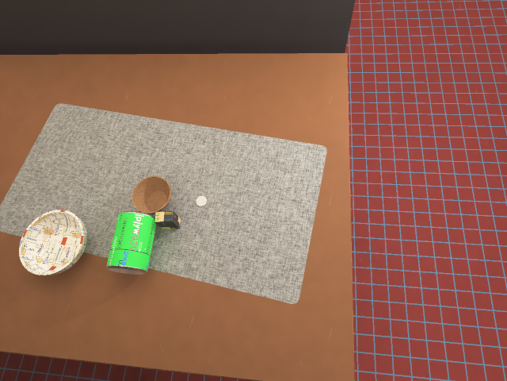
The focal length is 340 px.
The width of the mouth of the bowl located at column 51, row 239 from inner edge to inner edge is 123 millimeters.
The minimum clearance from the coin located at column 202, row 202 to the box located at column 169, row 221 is 45 millimeters.
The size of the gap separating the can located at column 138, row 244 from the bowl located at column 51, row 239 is 65 millimeters.
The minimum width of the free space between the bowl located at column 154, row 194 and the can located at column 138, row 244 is 6 millimeters.
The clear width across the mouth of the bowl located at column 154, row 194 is 78 millimeters.
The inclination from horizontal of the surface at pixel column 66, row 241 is 0°.
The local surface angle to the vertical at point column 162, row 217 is 89°.
